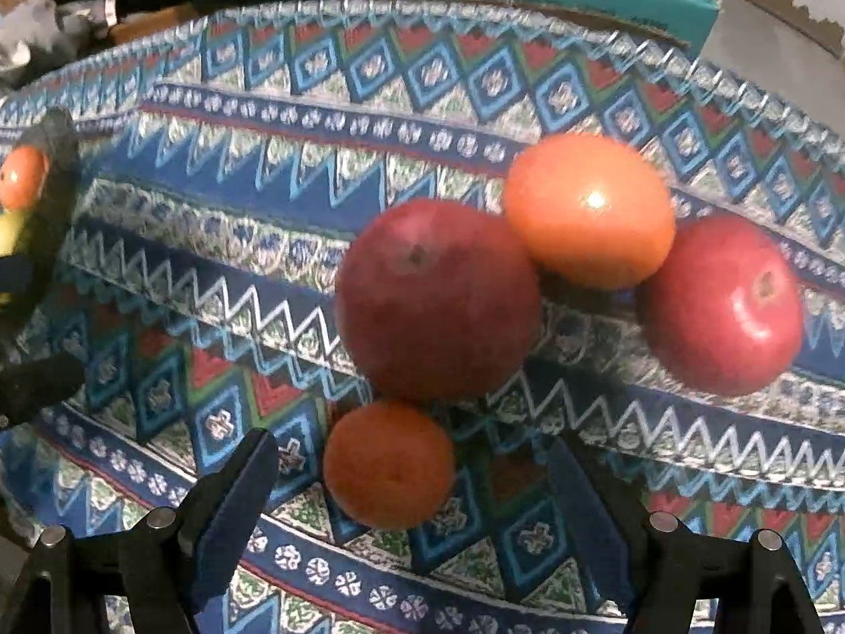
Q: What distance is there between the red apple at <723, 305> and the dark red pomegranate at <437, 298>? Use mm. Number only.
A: 99
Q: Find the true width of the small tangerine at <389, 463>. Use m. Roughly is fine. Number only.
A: 0.04
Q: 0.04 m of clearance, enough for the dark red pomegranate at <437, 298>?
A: no
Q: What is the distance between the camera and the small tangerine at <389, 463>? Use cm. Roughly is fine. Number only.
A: 12
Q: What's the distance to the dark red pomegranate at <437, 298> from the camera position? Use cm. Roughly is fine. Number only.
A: 11
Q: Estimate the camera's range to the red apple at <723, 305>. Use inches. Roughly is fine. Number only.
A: 4
